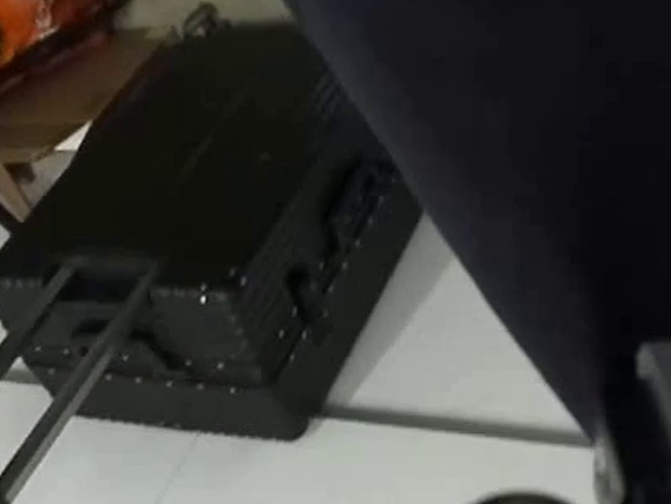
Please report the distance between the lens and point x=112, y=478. approx. 1.70m
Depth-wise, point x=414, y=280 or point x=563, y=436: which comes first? point x=563, y=436
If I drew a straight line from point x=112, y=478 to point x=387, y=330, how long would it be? approx. 0.42m
